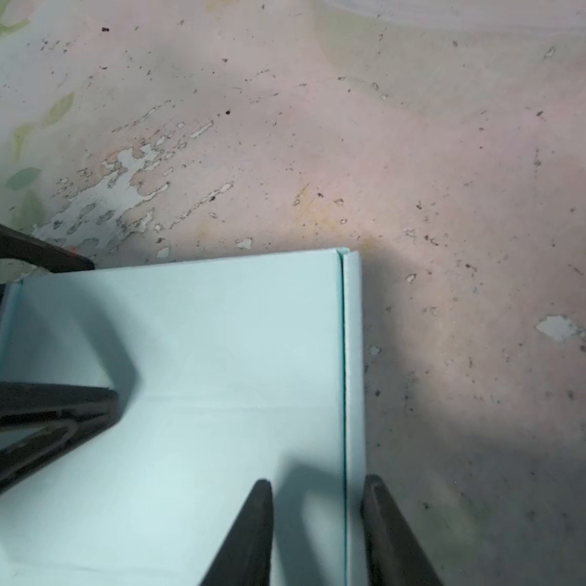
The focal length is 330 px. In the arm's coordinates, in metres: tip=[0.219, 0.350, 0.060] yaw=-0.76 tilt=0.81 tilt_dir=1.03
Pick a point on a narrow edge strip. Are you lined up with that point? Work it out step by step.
Narrow edge strip: at (353, 355)
Spot straight below the gripper: (313, 491)
Gap right in the picture ≈ 0.013 m
Gap up in the picture ≈ 0.039 m
Picture right, in the arm's axes = (cos(yaw), sin(yaw)) = (cos(-0.76), sin(-0.76)) = (0.725, -0.689)
Picture up, in the arm's axes = (-sin(yaw), cos(yaw)) = (0.689, 0.725)
Move = gap right × picture right + gap up × picture up = 0.013 × (0.725, -0.689) + 0.039 × (0.689, 0.725) = (0.036, 0.019) m
Goal = tip + move = (0.219, 0.350) + (0.036, 0.019) = (0.255, 0.369) m
Distance to move = √(0.036² + 0.019²) = 0.041 m
Lined up (within 0.02 m)? 0.041 ≥ 0.02, so no
